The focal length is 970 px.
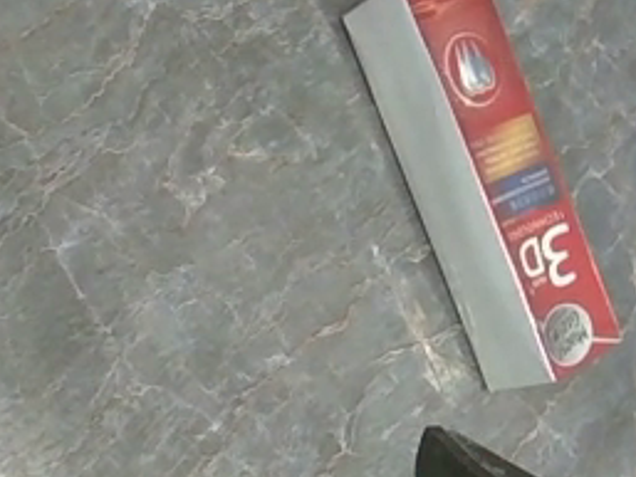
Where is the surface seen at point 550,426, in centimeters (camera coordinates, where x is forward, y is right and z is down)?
(50.7, 11.5, 9.5)

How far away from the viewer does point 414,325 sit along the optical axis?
46.9 cm

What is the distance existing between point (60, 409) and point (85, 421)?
0.01 meters

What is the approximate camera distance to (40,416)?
34.9 centimetres

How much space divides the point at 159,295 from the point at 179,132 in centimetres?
7.3

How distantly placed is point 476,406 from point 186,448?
6.34 inches

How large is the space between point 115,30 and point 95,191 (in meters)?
0.07

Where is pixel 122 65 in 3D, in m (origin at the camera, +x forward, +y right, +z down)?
(0.408, -0.082, -0.073)

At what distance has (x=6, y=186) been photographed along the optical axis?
36.4cm

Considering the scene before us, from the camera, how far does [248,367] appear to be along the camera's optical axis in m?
0.41

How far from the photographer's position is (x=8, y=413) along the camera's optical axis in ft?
1.12

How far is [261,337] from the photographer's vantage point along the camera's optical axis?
41.6 cm

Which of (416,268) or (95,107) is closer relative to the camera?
(95,107)

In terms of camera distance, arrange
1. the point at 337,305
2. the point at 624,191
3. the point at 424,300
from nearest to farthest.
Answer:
the point at 337,305
the point at 424,300
the point at 624,191

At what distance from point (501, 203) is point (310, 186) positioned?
8.8 centimetres

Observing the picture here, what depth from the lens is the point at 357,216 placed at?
46.4cm

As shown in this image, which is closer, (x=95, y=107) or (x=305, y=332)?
(x=95, y=107)

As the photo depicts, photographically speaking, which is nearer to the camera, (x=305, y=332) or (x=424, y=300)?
(x=305, y=332)

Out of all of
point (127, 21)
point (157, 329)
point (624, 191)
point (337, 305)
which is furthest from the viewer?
point (624, 191)

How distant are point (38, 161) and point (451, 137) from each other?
7.38 inches

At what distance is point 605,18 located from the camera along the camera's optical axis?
2.007 feet

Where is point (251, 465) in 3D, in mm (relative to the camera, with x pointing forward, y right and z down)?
(398, -27, 94)

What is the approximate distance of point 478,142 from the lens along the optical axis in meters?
0.47
